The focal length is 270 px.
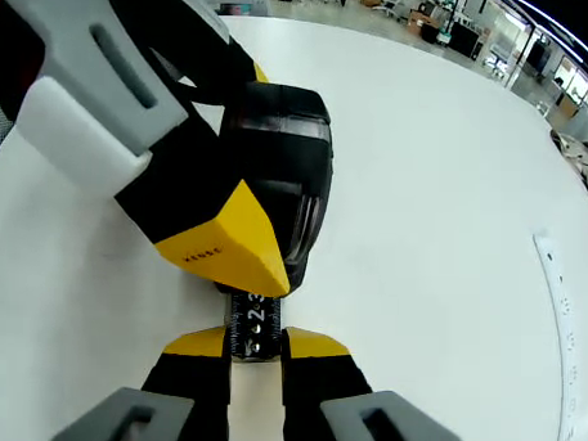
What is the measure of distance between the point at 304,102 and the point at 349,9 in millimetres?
4521

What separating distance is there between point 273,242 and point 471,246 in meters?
0.184

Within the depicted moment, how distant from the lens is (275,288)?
0.090 metres

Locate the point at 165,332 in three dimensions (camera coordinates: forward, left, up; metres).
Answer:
(0.118, 0.063, -0.058)

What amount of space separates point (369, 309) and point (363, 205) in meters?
0.073

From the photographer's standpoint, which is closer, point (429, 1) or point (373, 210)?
point (373, 210)

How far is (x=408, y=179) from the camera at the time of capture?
0.210 meters

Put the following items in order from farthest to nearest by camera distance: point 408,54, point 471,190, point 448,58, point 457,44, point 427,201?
point 457,44
point 448,58
point 408,54
point 471,190
point 427,201

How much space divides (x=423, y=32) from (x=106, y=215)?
15.272ft

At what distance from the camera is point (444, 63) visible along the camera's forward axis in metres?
0.449

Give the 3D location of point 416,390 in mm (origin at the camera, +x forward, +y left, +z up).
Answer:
(123, -73, -98)

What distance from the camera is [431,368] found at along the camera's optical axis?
0.132m

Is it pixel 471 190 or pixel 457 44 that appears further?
pixel 457 44

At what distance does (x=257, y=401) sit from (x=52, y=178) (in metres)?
0.210

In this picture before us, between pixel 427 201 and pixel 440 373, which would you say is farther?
pixel 427 201

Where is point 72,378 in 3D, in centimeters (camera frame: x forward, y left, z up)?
(8.9, 11.0, -8.8)

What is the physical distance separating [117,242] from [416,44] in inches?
157.87

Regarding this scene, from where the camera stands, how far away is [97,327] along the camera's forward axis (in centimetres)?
10.9

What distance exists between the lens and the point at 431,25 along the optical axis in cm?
307.1

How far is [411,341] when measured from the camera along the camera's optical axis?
0.457 feet

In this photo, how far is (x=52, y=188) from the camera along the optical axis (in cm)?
14.2

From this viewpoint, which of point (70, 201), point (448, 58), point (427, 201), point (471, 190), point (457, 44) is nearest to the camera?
point (70, 201)

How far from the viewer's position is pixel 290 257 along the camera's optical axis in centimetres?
10.3
